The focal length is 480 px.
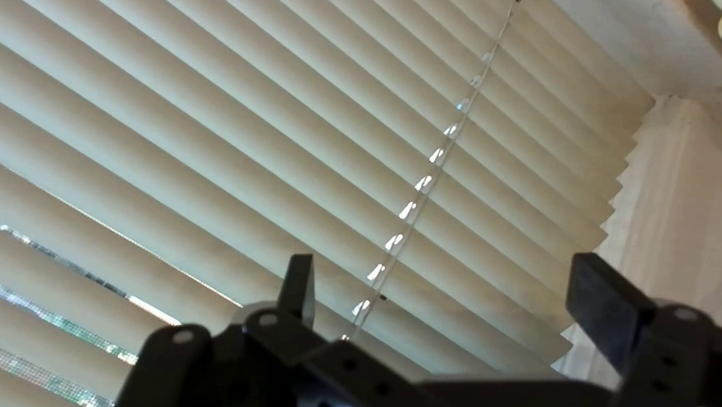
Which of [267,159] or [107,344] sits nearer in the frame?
[107,344]

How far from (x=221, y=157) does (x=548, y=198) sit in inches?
7.72

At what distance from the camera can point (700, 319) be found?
115 mm

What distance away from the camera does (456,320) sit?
0.808ft

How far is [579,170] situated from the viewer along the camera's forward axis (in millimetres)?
314

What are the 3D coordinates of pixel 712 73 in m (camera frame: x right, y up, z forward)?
(0.250, 0.092, 0.344)

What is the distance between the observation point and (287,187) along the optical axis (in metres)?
0.223

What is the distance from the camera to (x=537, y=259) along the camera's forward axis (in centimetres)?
28.0

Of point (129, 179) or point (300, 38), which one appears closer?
point (129, 179)

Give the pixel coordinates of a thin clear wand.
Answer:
(442, 163)

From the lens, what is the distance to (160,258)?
0.193 m

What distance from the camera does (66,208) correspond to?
7.19 inches

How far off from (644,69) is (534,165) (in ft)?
0.464

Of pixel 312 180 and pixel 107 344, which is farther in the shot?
pixel 312 180

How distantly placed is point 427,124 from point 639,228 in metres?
0.167

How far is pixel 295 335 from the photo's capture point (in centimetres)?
10.9

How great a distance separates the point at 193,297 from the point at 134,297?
22mm

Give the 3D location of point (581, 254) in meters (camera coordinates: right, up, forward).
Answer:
(0.071, -0.016, 0.153)
